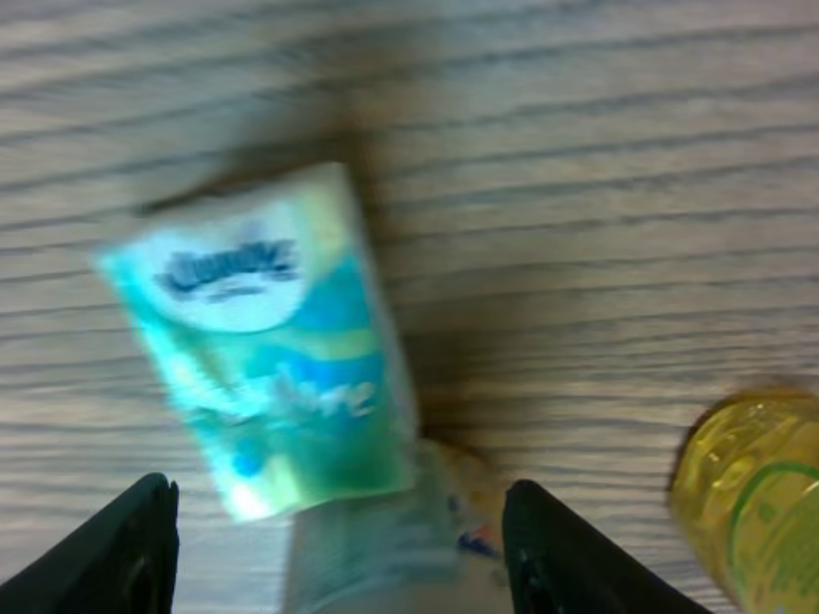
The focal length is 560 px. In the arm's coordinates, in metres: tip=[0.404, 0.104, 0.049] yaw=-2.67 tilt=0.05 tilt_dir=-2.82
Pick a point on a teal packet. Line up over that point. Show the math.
Teal packet: pixel (241, 275)
Spot straight below the gripper: (348, 415)
Error right in the picture ≈ -0.020 m
Error up in the picture ≈ 0.033 m
Picture right, in the arm's axes = (cos(yaw), sin(yaw)) = (cos(-2.67), sin(-2.67)) = (-0.891, -0.454)
Picture up, in the arm's axes = (-sin(yaw), cos(yaw)) = (0.454, -0.891)
Move = error right × picture right + error up × picture up = -0.020 × (-0.891, -0.454) + 0.033 × (0.454, -0.891) = (0.033, -0.020) m
New position = tip + move = (0.404, 0.104) + (0.033, -0.020) = (0.437, 0.084) m
Distance to move = √(0.033² + (-0.020)²) = 0.039 m
Already lined up (within 0.02 m)? 0.039 ≥ 0.02, so no
